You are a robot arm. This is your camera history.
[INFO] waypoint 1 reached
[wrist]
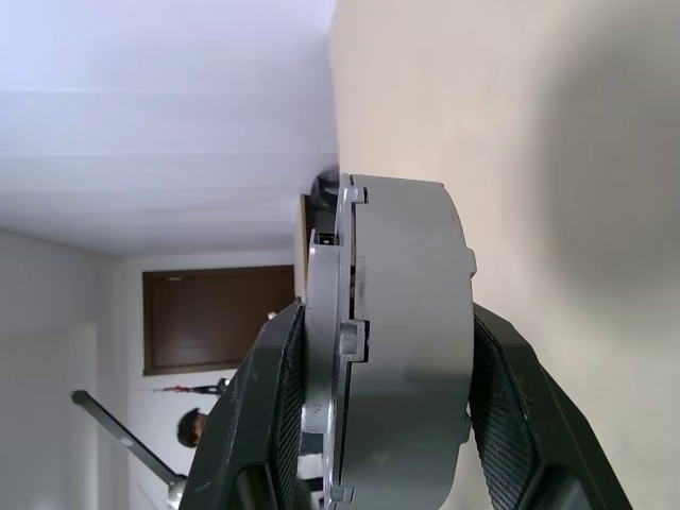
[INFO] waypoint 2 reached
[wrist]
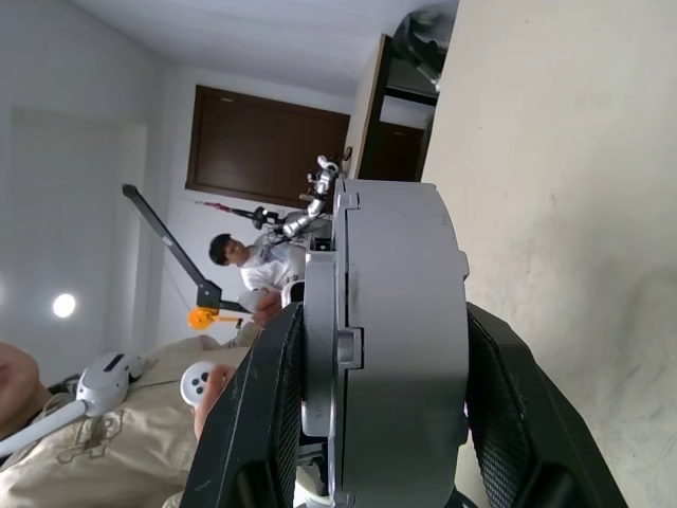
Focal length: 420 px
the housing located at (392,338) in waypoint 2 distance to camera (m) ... 0.077
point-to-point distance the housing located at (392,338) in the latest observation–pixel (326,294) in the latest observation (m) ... 0.019
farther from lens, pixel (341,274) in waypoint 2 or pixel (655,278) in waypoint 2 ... pixel (655,278) in waypoint 2
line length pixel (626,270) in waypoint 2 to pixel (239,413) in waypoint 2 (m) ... 0.208
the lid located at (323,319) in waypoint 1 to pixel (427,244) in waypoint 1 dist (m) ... 0.026
